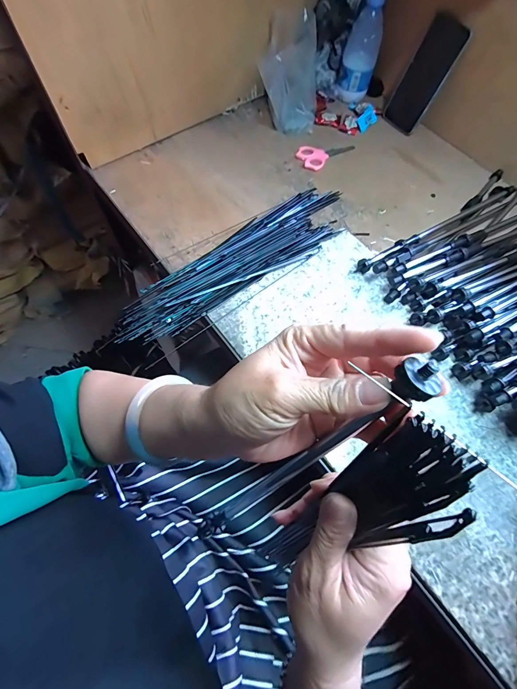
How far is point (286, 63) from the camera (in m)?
0.54
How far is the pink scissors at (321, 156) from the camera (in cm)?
60.5
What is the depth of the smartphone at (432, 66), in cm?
58.2
